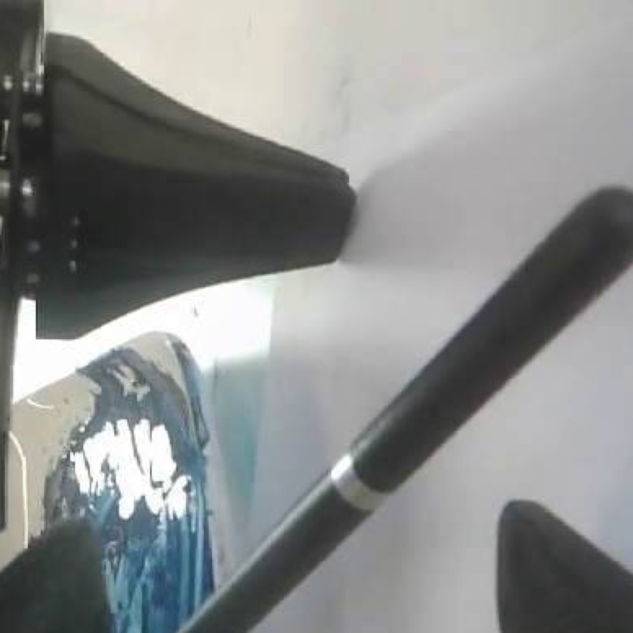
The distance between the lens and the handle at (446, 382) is 4.2 inches.
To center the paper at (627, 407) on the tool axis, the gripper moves 2.1 inches to the right and 0.8 inches up.
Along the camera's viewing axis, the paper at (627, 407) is 5.0 inches out.
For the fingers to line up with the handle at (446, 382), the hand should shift 0.8 inches to the right.
